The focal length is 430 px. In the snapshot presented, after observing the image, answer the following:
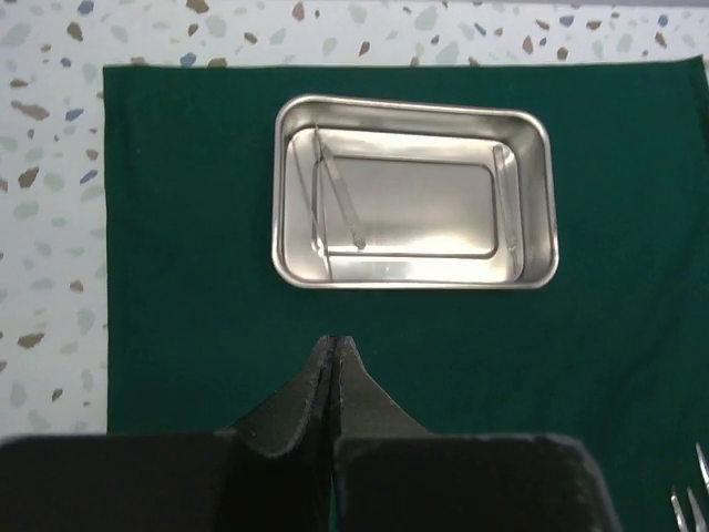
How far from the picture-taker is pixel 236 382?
1.146 ft

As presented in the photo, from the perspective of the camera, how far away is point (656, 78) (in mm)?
468

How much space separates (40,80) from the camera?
368 millimetres

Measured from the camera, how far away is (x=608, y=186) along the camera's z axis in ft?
1.43

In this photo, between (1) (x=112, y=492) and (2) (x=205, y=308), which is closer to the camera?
(1) (x=112, y=492)

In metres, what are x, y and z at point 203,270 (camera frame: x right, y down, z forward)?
(-0.132, 0.001, 0.360)

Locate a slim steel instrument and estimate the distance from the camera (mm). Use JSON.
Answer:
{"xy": [339, 190], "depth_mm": 391}

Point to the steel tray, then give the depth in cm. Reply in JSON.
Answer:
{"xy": [412, 277], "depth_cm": 38.7}

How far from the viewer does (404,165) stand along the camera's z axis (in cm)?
40.6

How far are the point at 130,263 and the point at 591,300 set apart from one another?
16.34 inches

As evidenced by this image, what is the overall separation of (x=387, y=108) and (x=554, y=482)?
0.39 metres

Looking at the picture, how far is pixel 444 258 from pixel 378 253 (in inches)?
2.44

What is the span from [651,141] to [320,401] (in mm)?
509

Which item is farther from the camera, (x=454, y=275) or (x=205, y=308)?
(x=454, y=275)

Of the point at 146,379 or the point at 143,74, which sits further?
the point at 143,74

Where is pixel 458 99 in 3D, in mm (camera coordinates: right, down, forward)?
(95, -169, 426)

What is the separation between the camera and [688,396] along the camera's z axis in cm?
40.9

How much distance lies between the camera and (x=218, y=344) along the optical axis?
0.35m

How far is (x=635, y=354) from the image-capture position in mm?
406
